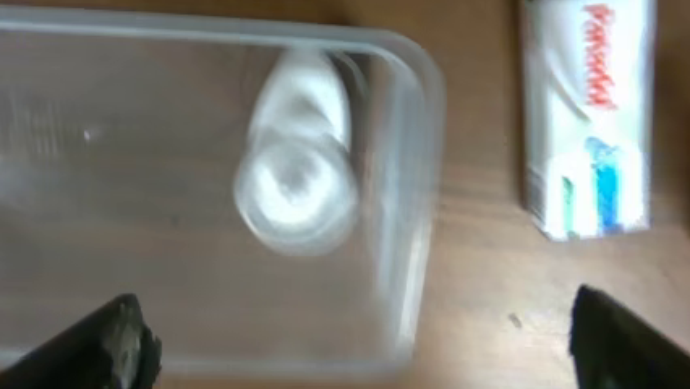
Operator: Which way to the white box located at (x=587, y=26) from the tool tip, left or right? Answer in a sentence.
Robot: In this image, the white box sits on the gripper's right.
Operator: How far does the hand have to reach forward to get level with the white box? Answer in a sentence.
Robot: In the pointing direction, the distance still to close between the jaws and the white box is 16.9 cm.
